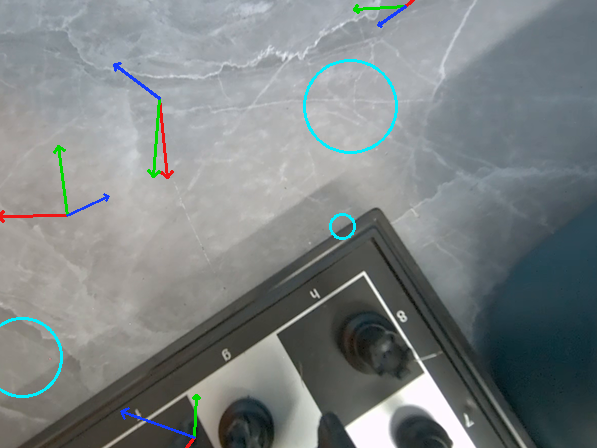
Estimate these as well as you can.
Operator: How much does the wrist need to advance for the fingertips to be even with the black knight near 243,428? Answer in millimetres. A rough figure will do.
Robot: 7mm
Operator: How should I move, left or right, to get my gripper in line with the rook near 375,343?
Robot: right
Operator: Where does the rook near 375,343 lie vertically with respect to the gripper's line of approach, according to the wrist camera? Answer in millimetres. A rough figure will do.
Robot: 27mm up
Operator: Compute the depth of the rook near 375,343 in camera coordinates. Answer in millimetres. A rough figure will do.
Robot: 86mm
